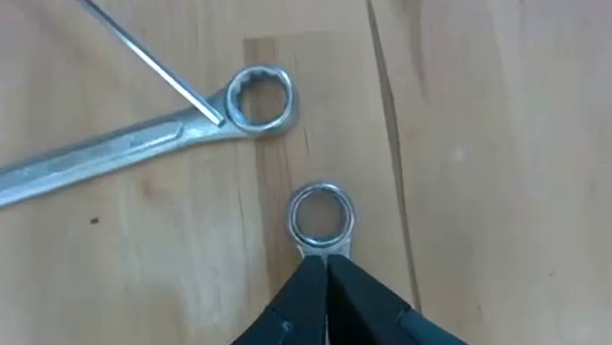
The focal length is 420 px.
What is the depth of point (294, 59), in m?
0.137
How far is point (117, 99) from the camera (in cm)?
13.2
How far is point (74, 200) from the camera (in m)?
0.127
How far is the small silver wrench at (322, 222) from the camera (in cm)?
13.0
